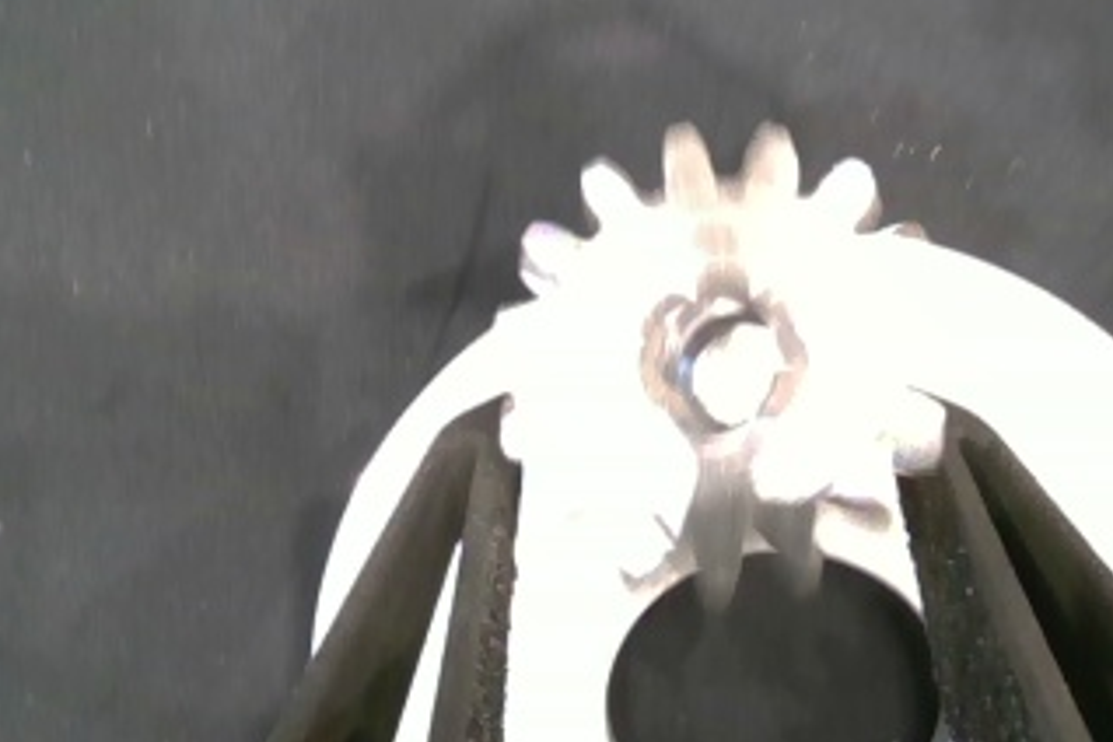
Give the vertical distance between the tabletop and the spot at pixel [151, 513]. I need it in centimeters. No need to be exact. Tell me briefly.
Its height is 0cm.
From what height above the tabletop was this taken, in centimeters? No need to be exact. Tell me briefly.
It's 16cm up.
